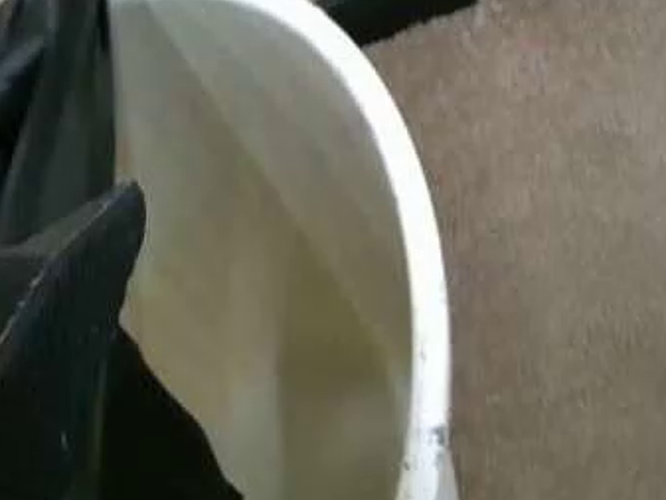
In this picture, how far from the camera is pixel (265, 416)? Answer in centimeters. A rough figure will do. 49
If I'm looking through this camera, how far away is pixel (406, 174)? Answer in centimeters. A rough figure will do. 20
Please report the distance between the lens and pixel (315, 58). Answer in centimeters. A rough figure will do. 23
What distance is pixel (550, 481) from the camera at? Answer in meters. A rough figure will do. 0.41
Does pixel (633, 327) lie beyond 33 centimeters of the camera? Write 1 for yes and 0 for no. 1
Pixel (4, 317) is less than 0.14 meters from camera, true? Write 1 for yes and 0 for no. 1
